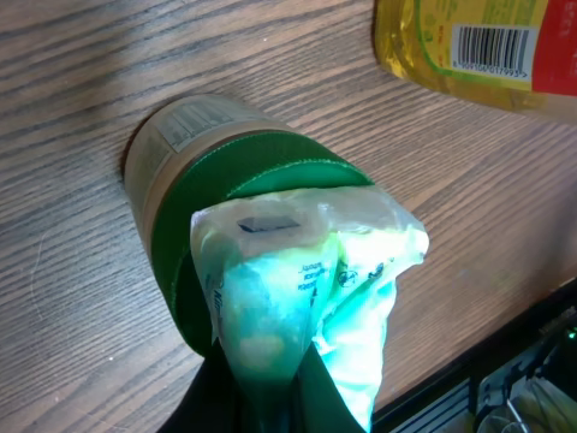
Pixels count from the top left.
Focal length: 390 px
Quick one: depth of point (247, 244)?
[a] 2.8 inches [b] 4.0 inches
a

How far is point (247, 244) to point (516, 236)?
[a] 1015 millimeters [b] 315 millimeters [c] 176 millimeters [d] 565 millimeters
b

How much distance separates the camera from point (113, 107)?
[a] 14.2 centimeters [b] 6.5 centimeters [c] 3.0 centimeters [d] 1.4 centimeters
a

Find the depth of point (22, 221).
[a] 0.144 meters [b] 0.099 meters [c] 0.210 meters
a

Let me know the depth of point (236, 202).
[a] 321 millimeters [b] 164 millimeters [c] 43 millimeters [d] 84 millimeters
d

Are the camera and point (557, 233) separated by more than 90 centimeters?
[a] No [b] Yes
a

